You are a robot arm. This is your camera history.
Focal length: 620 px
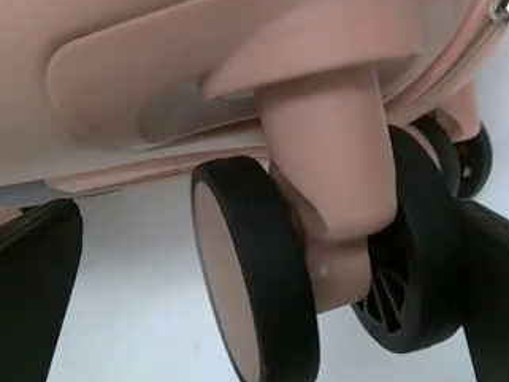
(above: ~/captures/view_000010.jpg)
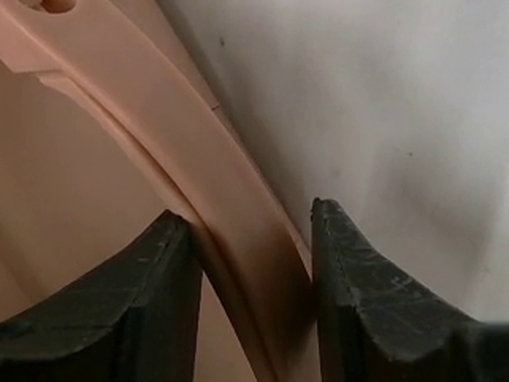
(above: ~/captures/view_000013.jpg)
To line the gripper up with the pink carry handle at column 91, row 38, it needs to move 33 mm to the left.
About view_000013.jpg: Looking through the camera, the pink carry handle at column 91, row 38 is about 127 mm away.
